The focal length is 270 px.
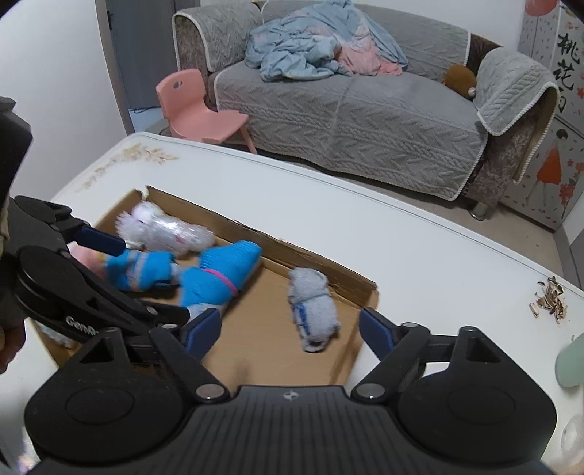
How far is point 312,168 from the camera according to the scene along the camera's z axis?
1.145 meters

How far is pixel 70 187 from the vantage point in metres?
0.409

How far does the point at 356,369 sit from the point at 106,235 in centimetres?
25.3

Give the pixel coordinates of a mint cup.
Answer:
(569, 361)

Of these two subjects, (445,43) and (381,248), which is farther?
(445,43)

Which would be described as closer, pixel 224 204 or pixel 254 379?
pixel 254 379

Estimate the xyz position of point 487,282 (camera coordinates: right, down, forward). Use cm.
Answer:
(25.4, 4.2, 27.9)

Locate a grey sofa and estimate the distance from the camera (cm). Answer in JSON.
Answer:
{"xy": [365, 120], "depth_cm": 89.2}

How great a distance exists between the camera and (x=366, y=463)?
3.5 cm

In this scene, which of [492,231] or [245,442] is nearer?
[245,442]

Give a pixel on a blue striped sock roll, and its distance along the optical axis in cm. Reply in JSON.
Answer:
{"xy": [140, 268], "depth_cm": 24.6}

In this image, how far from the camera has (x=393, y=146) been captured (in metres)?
0.917

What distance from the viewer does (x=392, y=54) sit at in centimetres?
100.0

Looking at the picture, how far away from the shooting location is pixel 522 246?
900 mm

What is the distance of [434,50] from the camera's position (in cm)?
91.7

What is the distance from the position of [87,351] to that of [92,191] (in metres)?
0.465

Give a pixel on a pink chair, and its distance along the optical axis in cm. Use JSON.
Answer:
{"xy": [197, 106], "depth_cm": 102.8}

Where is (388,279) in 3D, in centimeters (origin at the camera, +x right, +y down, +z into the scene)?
(11.0, 3.3, 28.7)

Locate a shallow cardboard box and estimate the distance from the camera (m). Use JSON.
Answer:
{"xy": [314, 261], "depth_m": 0.251}

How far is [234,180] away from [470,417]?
1.309 ft

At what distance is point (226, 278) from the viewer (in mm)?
237

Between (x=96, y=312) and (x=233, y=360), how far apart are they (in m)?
0.149

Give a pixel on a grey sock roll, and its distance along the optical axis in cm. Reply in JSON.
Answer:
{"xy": [314, 306], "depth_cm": 22.1}
